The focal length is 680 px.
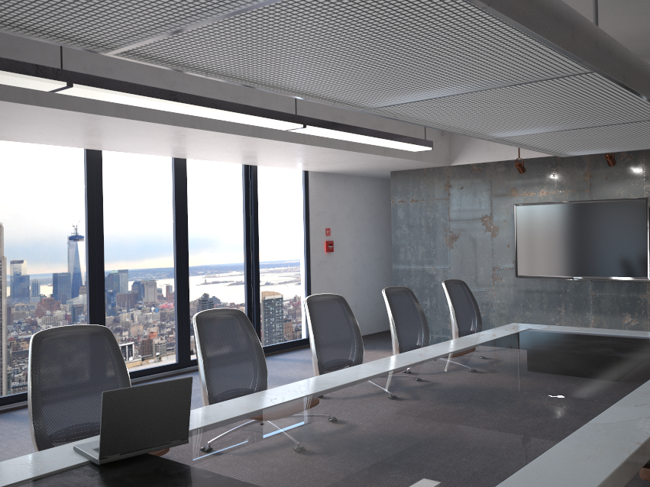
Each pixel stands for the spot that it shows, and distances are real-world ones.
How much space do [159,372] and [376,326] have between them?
14.0 ft

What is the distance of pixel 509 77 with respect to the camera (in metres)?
3.19

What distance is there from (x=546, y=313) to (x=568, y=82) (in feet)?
18.7

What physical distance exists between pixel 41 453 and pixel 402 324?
313 centimetres

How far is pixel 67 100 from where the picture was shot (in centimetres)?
495

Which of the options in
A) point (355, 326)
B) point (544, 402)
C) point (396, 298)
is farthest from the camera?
point (396, 298)

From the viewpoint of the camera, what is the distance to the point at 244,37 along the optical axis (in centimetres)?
249

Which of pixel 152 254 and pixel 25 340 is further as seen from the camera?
pixel 152 254

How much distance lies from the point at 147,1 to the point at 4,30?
567 mm

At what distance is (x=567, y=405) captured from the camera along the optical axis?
10.5 ft

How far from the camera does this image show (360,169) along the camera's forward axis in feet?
31.4

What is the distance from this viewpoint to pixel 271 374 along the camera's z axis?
7917 millimetres

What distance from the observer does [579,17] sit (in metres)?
2.79

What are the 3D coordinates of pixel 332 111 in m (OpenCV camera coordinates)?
(0.08, -1.44, 7.34)

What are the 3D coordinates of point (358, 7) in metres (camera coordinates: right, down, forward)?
(0.11, -0.76, 2.18)

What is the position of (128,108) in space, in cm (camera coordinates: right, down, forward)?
(-154, -106, 535)

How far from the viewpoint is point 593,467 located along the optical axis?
7.71ft

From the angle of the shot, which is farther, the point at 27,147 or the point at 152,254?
the point at 152,254

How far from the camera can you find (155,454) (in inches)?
104

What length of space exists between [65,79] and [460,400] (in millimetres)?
2750

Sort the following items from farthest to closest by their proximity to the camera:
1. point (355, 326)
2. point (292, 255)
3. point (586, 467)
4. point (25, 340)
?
point (292, 255), point (25, 340), point (355, 326), point (586, 467)

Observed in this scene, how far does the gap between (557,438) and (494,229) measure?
21.2ft
